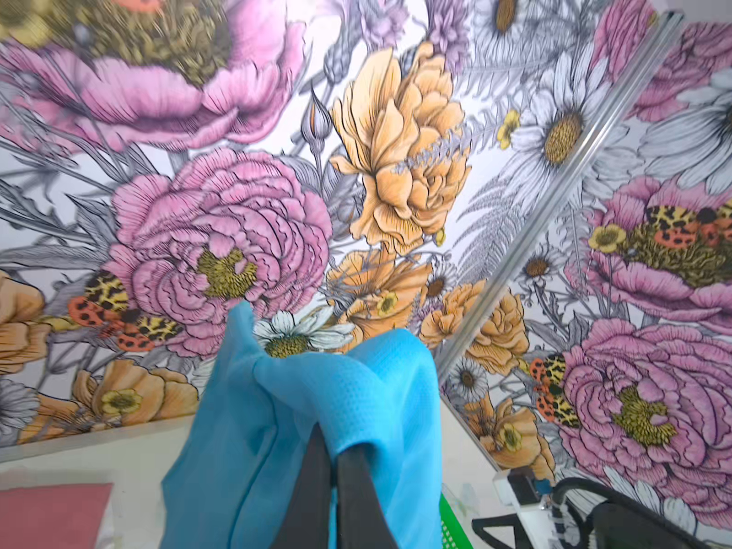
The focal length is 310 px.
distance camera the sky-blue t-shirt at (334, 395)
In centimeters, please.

8.8 cm

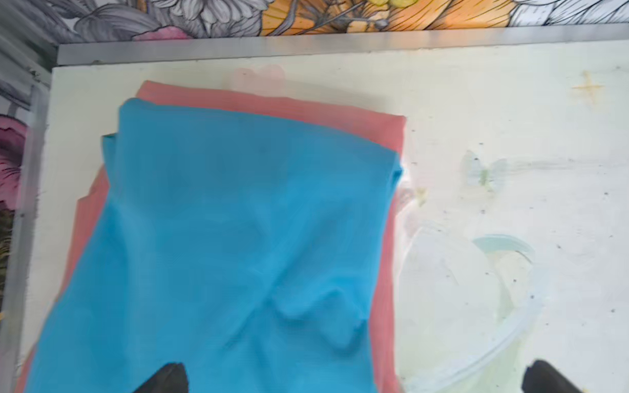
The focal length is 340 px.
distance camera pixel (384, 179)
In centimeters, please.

22.8 cm

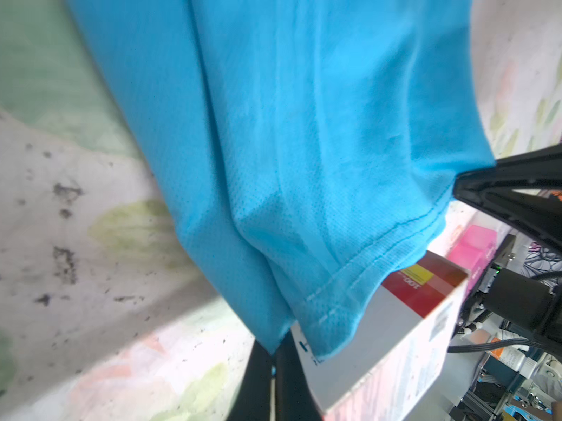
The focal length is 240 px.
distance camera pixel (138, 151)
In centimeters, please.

7.2 cm

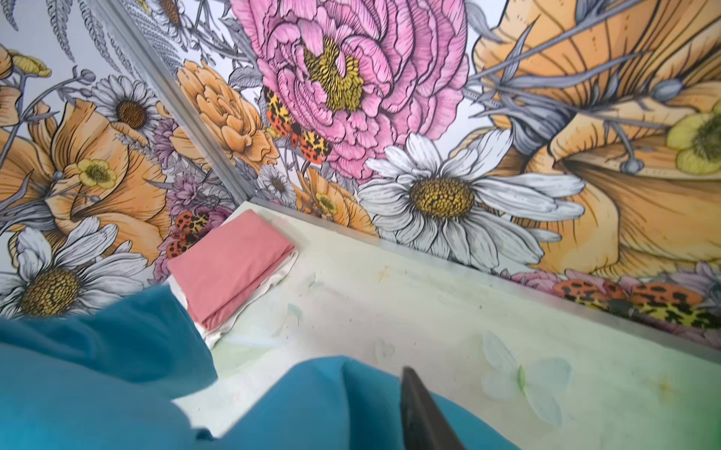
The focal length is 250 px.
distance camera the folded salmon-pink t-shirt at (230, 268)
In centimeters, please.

54.0 cm

